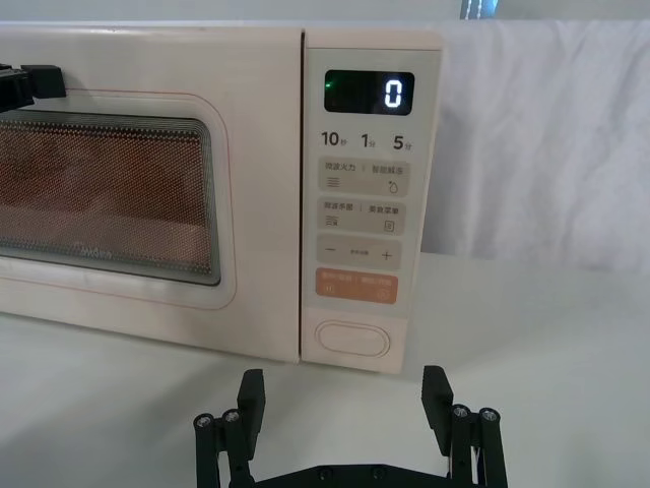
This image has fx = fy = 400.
Query: So how far is the surface at (73, 245) from the surface at (399, 463)?
Result: 303mm
Query: In three-dimensional space, how far apart are the surface at (585, 329) and the button seen at (352, 339)?
Result: 262mm
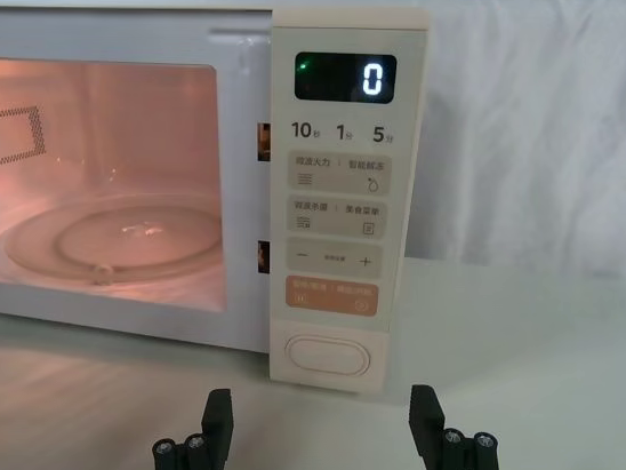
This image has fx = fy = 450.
Query: So how far is the orange key seen at (331, 296) from the button seen at (327, 358)?
Result: 48mm
Query: In three-dimensional space, how far apart are the surface at (430, 316) and the surface at (175, 168)?
Result: 386mm
